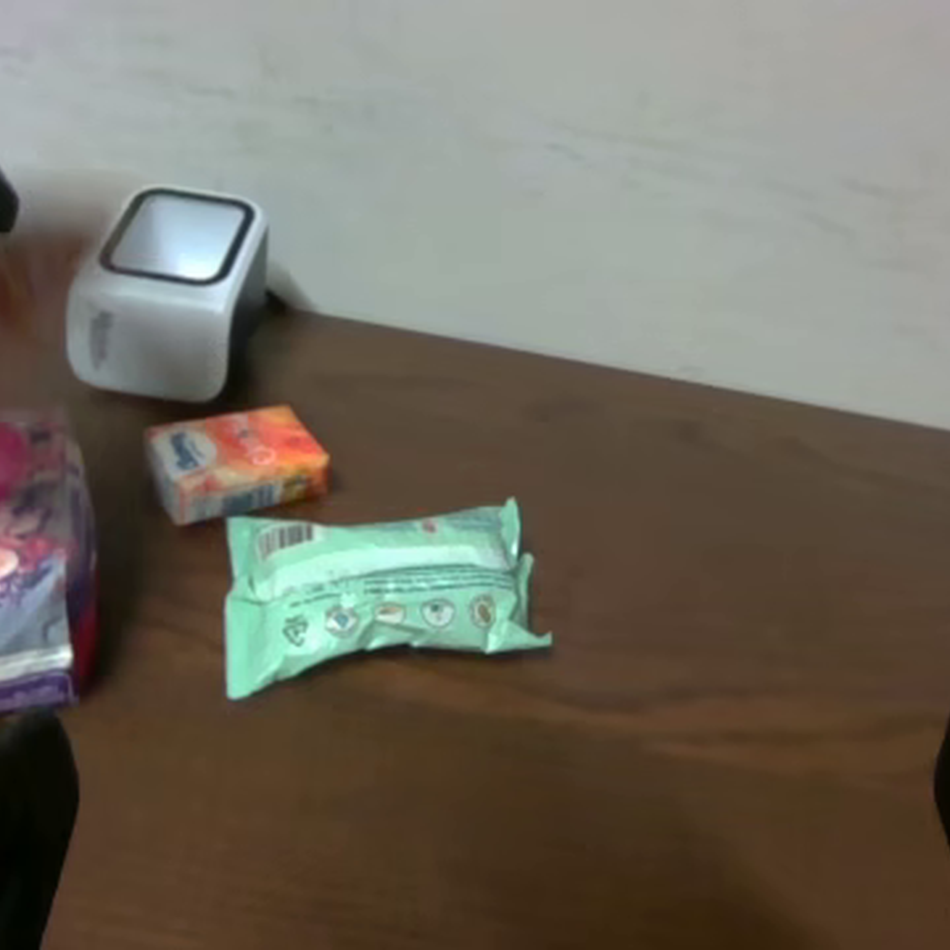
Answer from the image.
Input: Seen from in front of a backlit sign showing this photo, does the mint-green packet at (415,581) appear to the left or right of the small orange packet at (241,463)?
Output: Right
Input: Suppose this photo were printed on window glass so it reads correctly from indoors. Seen from outdoors, is the mint-green packet at (415,581) to the left or right of the small orange packet at (241,463)?
Output: Left
